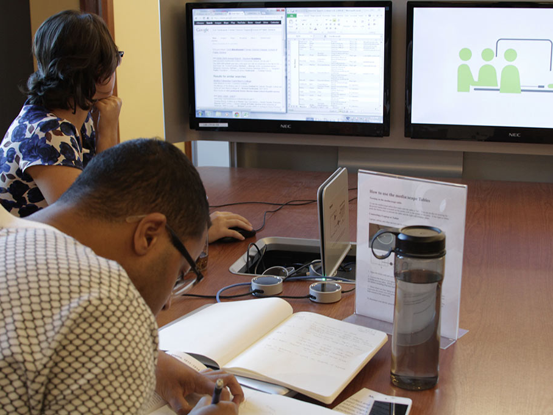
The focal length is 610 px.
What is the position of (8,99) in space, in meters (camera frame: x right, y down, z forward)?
(-1.38, -0.56, 3.19)

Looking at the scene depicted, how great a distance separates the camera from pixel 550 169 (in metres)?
2.17

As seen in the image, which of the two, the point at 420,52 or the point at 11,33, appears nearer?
the point at 420,52

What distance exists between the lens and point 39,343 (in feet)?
1.82

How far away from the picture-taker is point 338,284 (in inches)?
49.8

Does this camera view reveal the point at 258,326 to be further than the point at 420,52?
No

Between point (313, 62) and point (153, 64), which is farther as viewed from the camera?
point (153, 64)

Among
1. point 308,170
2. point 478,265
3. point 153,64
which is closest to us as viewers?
point 478,265

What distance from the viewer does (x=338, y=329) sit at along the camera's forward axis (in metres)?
1.02

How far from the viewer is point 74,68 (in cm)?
158

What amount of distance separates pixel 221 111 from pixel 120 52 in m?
0.54

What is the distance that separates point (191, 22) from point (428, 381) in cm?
167

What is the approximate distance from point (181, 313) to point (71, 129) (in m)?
0.66

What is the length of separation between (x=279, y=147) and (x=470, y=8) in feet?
2.85

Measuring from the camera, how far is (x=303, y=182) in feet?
7.11

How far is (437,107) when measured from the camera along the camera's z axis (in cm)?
204

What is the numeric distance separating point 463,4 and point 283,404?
155 cm

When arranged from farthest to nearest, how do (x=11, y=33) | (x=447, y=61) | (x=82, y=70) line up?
(x=11, y=33), (x=447, y=61), (x=82, y=70)

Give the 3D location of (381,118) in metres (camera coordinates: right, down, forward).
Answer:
(0.36, -0.30, 2.09)

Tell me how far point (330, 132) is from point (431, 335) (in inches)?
53.2

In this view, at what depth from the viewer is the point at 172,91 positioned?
2.28m

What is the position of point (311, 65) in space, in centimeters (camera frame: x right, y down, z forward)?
(12, -49, 210)

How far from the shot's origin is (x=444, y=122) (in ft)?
6.69
